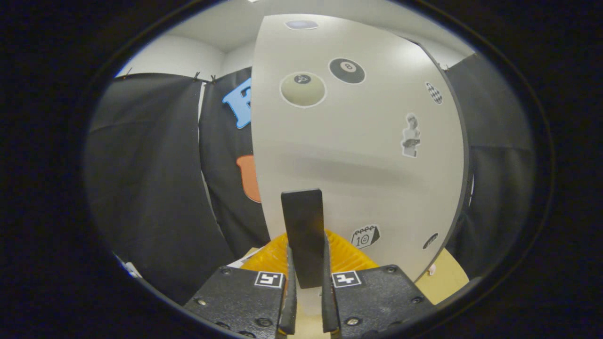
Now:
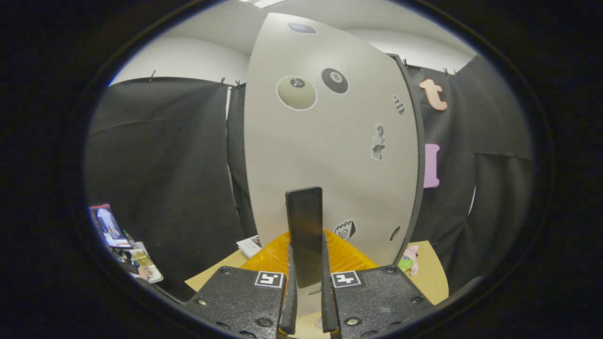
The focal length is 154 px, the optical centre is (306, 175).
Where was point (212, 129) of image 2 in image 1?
[183, 132]
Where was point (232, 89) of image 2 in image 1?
[206, 84]
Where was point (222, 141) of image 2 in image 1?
[194, 145]
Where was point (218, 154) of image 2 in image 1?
[191, 161]
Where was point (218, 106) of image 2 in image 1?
[191, 104]
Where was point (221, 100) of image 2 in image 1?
[194, 97]
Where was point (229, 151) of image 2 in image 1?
[202, 157]
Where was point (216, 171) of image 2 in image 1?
[190, 180]
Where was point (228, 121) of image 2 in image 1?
[201, 121]
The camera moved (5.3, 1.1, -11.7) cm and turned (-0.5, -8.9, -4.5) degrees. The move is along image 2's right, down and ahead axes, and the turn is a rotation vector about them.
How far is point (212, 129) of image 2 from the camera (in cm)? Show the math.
Same point in image 1: (183, 132)
Lens distortion: too large to triangulate
Depth: about 99.9 cm
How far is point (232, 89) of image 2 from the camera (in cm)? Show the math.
Same point in image 1: (206, 84)
Lens distortion: too large to triangulate
Depth: about 108.9 cm
